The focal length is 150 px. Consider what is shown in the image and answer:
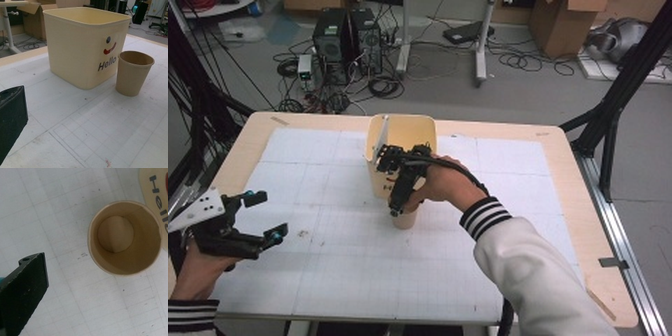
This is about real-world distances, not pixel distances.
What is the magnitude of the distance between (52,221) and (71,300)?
4.87 inches

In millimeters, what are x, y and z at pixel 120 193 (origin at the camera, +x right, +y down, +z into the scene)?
(50, -82, 207)

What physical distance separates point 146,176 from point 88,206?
8.4 centimetres

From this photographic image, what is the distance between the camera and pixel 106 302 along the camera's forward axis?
23.8 centimetres

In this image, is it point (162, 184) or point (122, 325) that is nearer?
point (162, 184)

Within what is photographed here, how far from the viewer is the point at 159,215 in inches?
6.70

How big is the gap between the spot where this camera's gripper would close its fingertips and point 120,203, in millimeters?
59

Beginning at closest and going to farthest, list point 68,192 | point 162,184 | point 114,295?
point 162,184
point 68,192
point 114,295

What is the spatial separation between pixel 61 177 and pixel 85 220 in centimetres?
6.6

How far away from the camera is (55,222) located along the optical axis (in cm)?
22.3

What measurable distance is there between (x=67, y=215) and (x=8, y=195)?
0.08 m

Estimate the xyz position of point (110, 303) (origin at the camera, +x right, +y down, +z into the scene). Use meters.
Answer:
(0.042, 0.082, 0.238)

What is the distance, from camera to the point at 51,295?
0.801 feet

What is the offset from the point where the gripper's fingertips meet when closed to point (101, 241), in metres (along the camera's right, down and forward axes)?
(0.003, -0.022, 0.108)

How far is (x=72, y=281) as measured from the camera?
236mm

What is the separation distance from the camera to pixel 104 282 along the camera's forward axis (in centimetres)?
23.2

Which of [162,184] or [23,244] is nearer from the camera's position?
[162,184]

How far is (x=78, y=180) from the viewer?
0.21 meters

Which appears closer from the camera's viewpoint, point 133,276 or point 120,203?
point 120,203

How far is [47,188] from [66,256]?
0.320 feet

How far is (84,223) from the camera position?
219 millimetres

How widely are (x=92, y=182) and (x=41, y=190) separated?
2.80 inches

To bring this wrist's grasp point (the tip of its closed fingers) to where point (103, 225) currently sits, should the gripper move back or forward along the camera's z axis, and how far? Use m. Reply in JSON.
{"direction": "forward", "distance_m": 0.104}

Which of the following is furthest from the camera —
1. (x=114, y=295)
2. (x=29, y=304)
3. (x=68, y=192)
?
(x=114, y=295)

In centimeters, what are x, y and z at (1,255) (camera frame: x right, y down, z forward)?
(-12.0, 0.5, 23.9)

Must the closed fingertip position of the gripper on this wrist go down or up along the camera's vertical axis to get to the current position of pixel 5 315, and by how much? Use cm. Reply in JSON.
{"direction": "down", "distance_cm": 1.8}

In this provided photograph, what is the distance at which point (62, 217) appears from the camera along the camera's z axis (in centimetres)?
22.0
